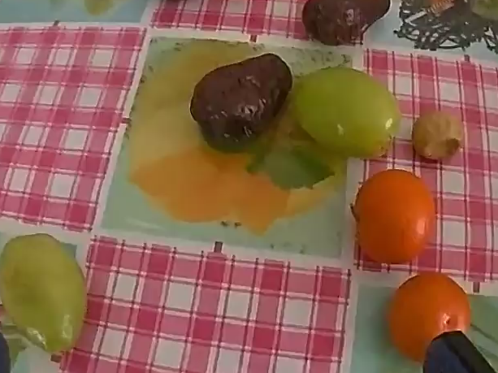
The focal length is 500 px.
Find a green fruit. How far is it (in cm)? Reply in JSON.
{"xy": [346, 109], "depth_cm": 20.9}
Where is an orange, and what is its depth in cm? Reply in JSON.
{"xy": [427, 307], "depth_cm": 17.7}
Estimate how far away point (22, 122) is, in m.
0.261
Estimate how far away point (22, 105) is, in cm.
26.6
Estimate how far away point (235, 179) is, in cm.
23.6
